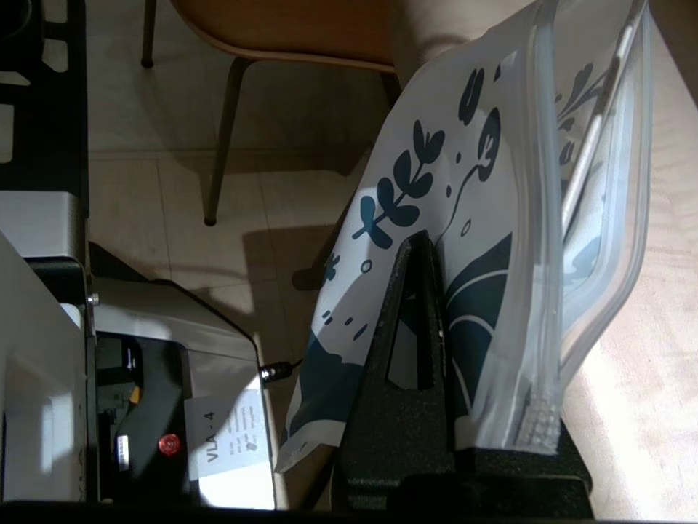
Tell me if the point at <73, 466> is farther away than the point at <180, 161>.

no

Distance of the point at <124, 105> from camera < 600 mm?

no

How far away does the point at <315, 136> sit from the point where this was shot? Answer in a sentence.

Measured from the camera, the point at <315, 136> is 1205 mm away.

